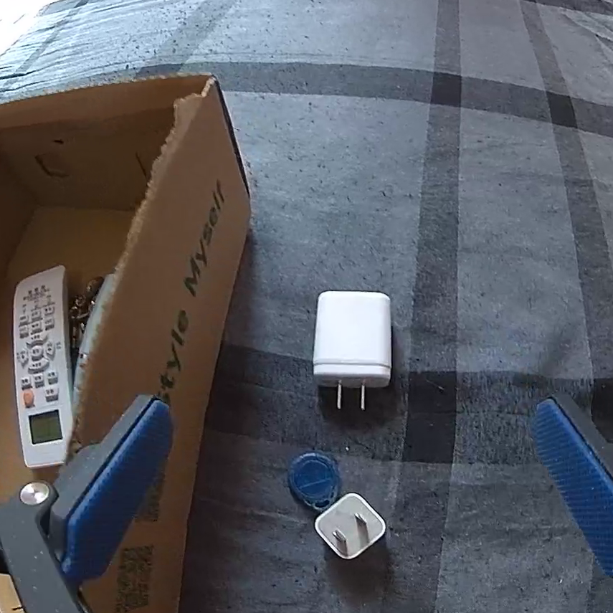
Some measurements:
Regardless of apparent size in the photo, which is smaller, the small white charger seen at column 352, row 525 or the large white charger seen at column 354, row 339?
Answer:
The small white charger.
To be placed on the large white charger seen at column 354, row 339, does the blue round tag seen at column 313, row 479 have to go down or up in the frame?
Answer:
Up.
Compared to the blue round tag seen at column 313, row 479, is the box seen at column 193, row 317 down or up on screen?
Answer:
Up.
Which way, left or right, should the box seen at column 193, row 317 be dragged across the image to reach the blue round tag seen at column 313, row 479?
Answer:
Right.
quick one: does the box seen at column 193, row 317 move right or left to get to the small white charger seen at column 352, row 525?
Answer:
Right.
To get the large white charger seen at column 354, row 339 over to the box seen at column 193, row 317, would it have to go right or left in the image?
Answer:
Left.
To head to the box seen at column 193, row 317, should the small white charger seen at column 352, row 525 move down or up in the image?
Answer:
Up.
